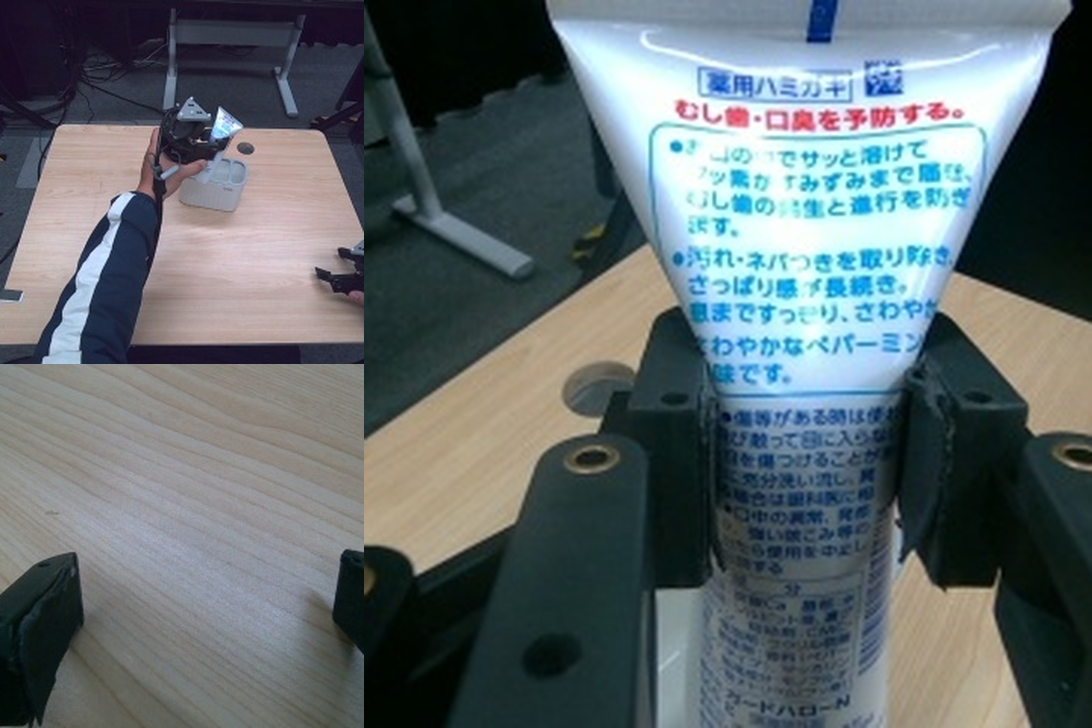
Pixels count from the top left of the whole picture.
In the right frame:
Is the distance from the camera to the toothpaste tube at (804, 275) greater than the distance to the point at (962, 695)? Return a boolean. False
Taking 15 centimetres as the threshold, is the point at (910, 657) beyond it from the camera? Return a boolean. True
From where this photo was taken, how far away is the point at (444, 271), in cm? 158.8 centimetres.
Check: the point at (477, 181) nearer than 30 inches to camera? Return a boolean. False
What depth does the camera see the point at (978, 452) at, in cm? 8.0 centimetres.
